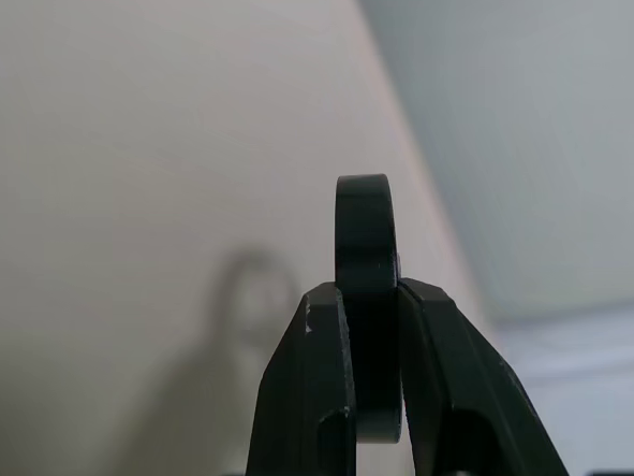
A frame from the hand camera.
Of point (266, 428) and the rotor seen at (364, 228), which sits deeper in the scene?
the rotor seen at (364, 228)

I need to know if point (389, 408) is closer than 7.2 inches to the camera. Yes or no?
yes

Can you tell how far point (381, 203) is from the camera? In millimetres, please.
about 104 millimetres

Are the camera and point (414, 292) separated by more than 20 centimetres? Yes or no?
no

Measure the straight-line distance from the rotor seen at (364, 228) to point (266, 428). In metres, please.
about 0.051 metres

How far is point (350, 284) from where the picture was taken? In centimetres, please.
about 9.1 centimetres

